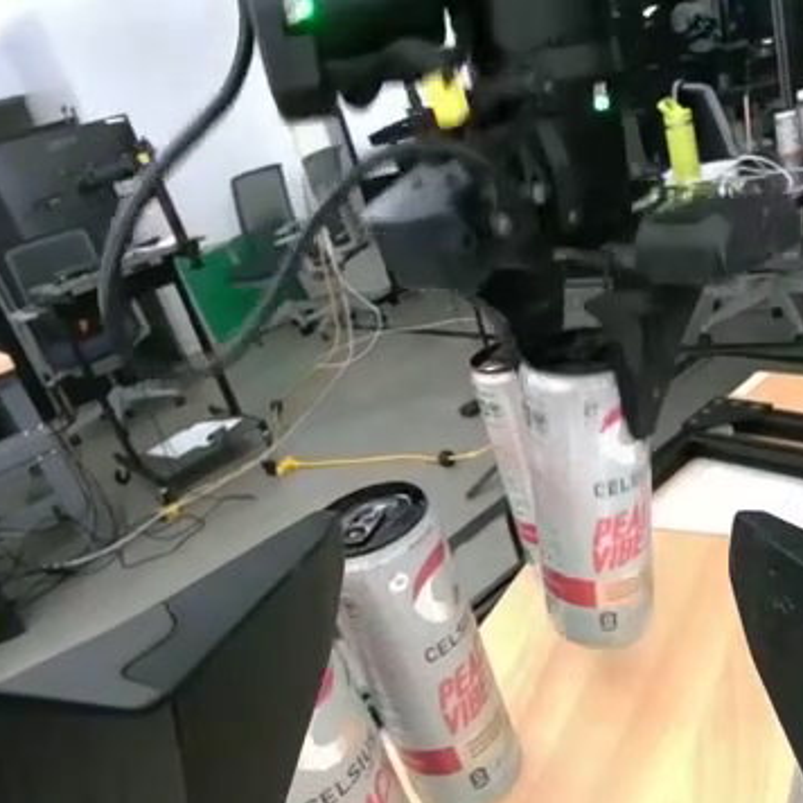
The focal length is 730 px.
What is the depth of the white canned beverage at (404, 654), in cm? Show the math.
Actual span: about 5.2 cm
Endpoints: (365, 669), (477, 629)
Apparent span = sqrt((477 - 365)^2 + (669 - 629)^2) = 119 px
Depth = focal length * actual span / apparent span = 730 * 5.2 / 119 = 31.9 cm
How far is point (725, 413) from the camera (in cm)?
68.2
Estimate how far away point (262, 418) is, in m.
3.489
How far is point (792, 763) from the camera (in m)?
0.325
